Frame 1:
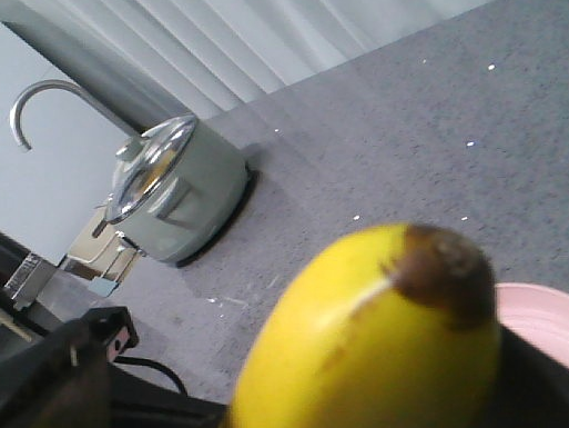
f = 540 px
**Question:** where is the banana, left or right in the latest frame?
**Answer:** right

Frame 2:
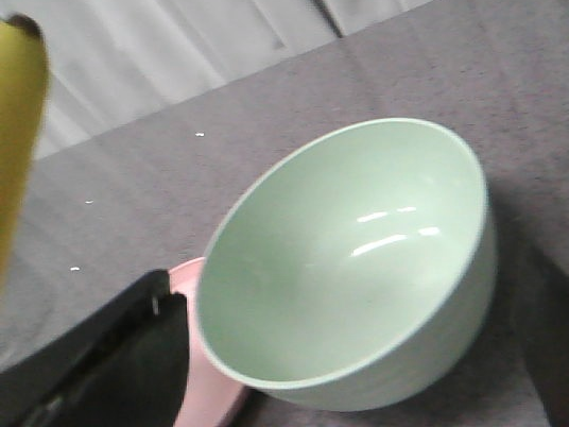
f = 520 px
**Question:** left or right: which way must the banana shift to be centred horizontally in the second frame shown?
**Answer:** right

